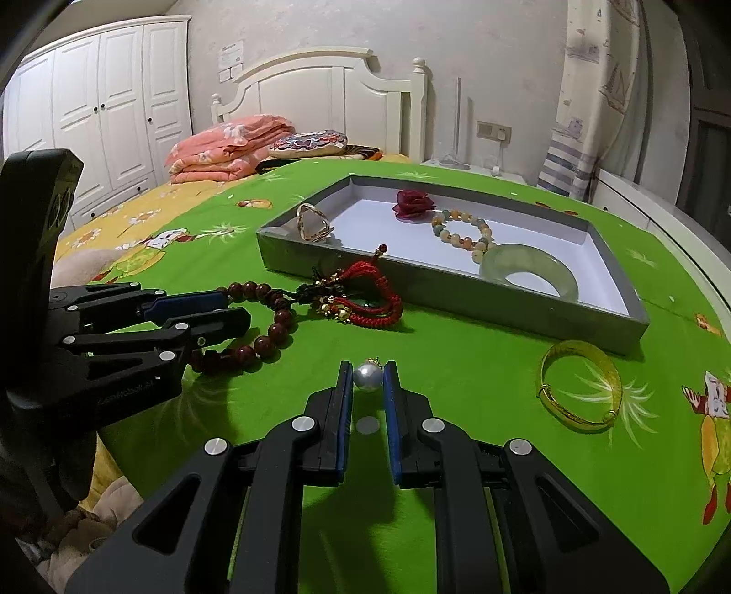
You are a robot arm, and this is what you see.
Question: Length of the straight line joining point (208, 404) and point (511, 250)?
A. 228mm B. 358mm
Answer: A

Question: Is point (177, 292) less than 100mm away from where the picture was taken?
A. Yes B. No
Answer: B

Question: Depth reading at point (608, 324)?
A. 126mm B. 294mm C. 193mm
Answer: A

Question: how far away is point (511, 250) from the camera in this shot
A. 196mm B. 422mm
Answer: A

Question: How far is point (217, 225) from point (608, 324)?
A. 188mm B. 1721mm C. 393mm D. 822mm
Answer: C

Question: From the camera, how far is point (208, 404)?
A. 38mm B. 125mm C. 227mm D. 68mm
Answer: B

Question: Which is closest to the camera between point (374, 101) and point (217, 225)?
A. point (217, 225) B. point (374, 101)
Answer: A

